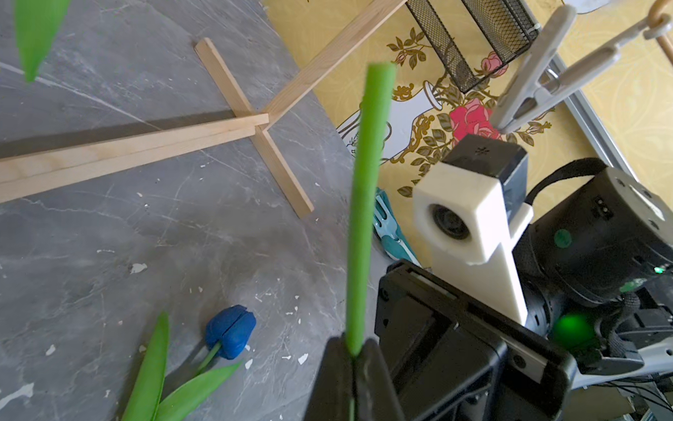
[request] From where this photo was taken, how far away is the blue tulip @ (231,331)?
a: 115 millimetres b: 71 millimetres c: 186 millimetres d: 301 millimetres
[reply] d
[request] does the surface at (119,392) exceed 380 millimetres in distance from the camera
a: No b: Yes
[reply] a
[request] Tell me the distance from the viewpoint to the surface at (109,198).
a: 178 millimetres b: 295 millimetres c: 488 millimetres d: 108 millimetres
[reply] b
